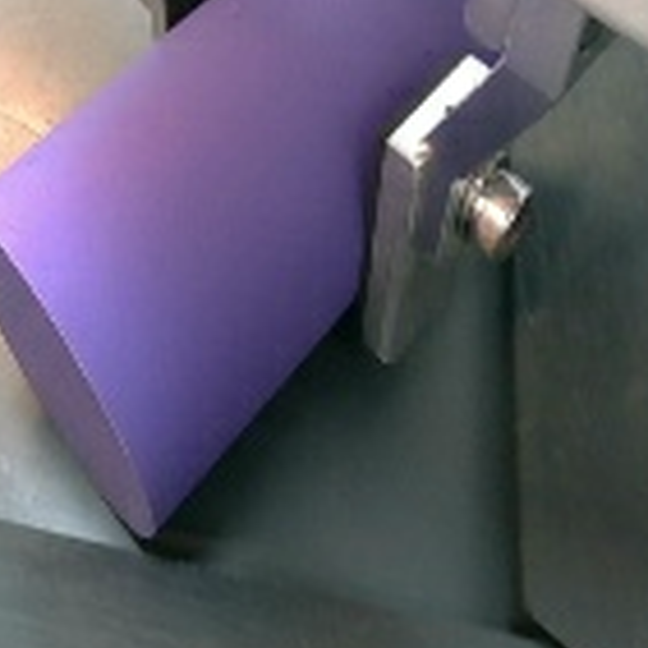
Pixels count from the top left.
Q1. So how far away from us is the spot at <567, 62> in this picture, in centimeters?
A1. 10.6 centimeters

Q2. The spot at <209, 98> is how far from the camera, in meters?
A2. 0.121 meters

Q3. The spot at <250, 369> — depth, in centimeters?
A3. 12.3 centimeters

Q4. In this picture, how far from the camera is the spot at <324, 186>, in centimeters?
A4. 12.6 centimeters

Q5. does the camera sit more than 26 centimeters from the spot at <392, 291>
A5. no

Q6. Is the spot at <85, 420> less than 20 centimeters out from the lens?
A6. yes

